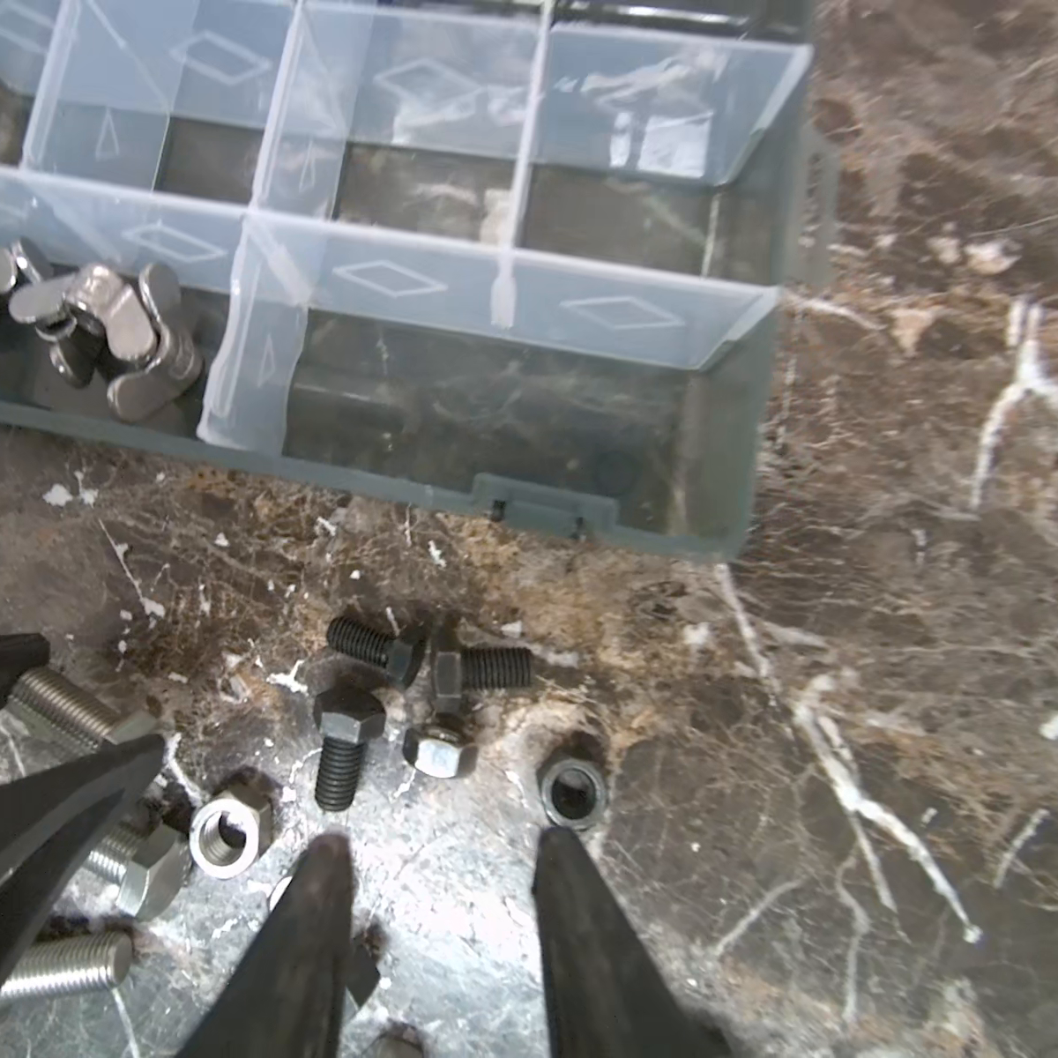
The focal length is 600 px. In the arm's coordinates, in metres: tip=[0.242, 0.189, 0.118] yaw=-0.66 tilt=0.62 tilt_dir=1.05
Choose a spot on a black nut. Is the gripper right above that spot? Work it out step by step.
Black nut: at (573, 792)
Where the gripper would land: (476, 734)
Gap right in the image ~ 0.032 m
Gap up in the image ~ -0.015 m
Image right, in the arm's axes = (cos(yaw), sin(yaw)) = (cos(-0.66), sin(-0.66)) = (0.790, -0.613)
Image up, in the arm's axes = (-sin(yaw), cos(yaw)) = (0.613, 0.790)
Move = gap right * image right + gap up * image up = 0.032 * (0.790, -0.613) + (-0.015) * (0.613, 0.790) = (0.016, -0.031) m
New position = tip + move = (0.242, 0.189) + (0.016, -0.031) = (0.258, 0.158) m
Length of the move = sqrt(0.016**2 + (-0.031)**2) = 0.035 m
Lined up (within 0.02 m)? 0.035 >= 0.02, so no
